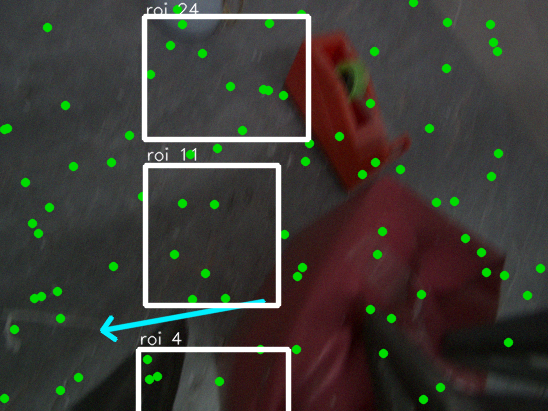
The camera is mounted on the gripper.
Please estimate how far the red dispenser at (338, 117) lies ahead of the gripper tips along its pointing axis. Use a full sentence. The forward distance from the fingertips along the approach axis to the red dispenser at (338, 117) is 7.3 in.
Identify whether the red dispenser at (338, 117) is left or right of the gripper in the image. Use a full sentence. Horizontally, the red dispenser at (338, 117) is offset from the gripper to the right.
